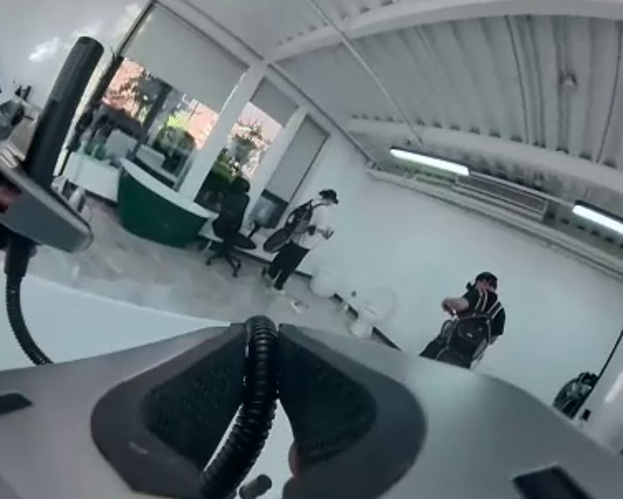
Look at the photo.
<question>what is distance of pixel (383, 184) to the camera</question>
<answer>approx. 4.9 m</answer>
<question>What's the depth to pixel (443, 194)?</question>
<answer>approx. 3.7 m</answer>
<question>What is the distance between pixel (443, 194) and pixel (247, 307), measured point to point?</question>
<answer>approx. 3.3 m</answer>
